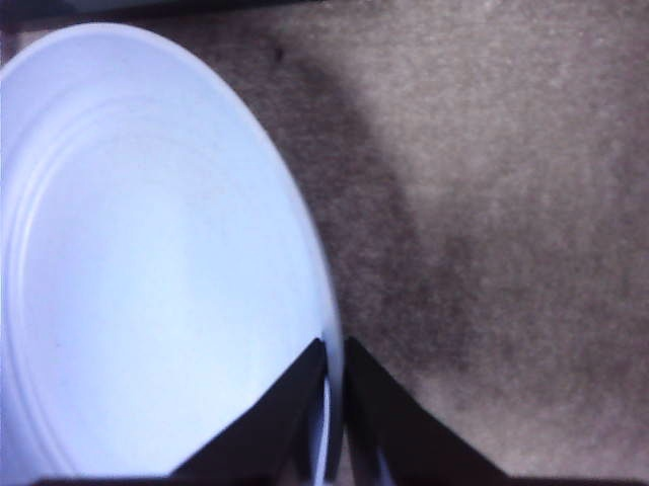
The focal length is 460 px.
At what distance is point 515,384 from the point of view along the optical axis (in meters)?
0.115

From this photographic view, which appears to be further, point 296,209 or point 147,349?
point 147,349

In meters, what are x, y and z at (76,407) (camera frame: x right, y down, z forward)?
(-0.104, 0.067, 0.187)

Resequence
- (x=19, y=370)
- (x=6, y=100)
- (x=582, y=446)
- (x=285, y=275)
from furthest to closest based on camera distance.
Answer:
(x=19, y=370)
(x=6, y=100)
(x=285, y=275)
(x=582, y=446)

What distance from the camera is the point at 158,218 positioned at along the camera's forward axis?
0.530 feet

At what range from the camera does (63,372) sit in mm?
190

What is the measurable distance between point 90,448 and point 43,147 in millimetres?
119

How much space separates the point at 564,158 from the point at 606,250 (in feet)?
0.076

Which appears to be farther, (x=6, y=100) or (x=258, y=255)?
(x=6, y=100)

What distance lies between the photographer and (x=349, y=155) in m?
0.131

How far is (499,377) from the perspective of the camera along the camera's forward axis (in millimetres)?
116

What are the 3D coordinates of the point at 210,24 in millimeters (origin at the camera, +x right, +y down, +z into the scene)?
(-40, -71, 151)

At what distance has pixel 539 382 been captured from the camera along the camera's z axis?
0.368ft

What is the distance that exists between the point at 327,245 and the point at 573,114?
71 mm

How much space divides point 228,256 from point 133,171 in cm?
5.2

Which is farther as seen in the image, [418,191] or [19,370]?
[19,370]

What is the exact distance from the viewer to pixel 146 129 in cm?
15.7

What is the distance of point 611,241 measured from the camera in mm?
104

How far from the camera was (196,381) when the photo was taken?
0.513ft

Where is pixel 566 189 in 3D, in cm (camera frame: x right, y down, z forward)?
(5.4, -1.2, 10.7)

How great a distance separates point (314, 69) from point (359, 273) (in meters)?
0.061

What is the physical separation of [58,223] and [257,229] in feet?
0.331

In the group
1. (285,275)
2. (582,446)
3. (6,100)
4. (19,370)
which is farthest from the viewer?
(19,370)
